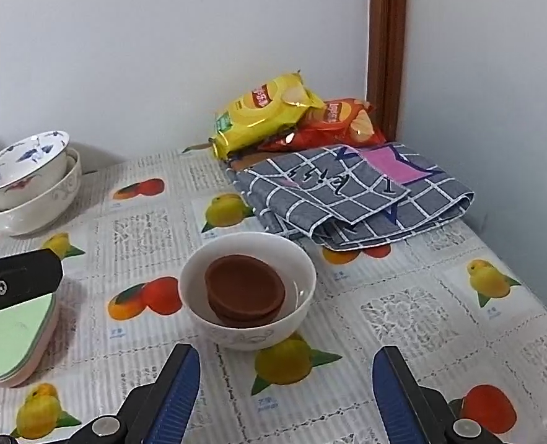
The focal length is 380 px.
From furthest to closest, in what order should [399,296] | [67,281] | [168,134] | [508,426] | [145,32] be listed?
[168,134], [145,32], [67,281], [399,296], [508,426]

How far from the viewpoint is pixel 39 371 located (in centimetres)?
31.7

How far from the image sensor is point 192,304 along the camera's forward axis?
326 millimetres

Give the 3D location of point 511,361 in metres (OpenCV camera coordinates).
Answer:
(0.229, 0.130, 0.297)

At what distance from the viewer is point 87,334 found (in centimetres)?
35.4

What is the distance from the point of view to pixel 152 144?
26.67 inches

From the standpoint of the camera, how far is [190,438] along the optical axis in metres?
0.268

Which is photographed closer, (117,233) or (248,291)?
(248,291)

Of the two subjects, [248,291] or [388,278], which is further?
[388,278]

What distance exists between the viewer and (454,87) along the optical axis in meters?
0.579

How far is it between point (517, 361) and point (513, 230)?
0.291 meters

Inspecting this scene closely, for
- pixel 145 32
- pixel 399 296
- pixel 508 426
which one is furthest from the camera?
pixel 145 32

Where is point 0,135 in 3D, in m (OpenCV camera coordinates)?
(-0.490, -0.166, 0.547)

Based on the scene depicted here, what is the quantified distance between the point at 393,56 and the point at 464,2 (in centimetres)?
21.8

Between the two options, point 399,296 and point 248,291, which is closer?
point 248,291

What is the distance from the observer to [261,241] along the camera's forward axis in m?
0.382

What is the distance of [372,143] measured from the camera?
0.573 meters

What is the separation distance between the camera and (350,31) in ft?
2.260

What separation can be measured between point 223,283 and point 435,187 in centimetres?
30.9

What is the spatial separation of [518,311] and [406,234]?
0.166 metres

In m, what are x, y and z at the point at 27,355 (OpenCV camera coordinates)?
(-0.237, 0.121, 0.294)

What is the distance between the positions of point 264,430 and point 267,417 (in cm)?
1.2

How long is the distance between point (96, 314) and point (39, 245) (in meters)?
0.181
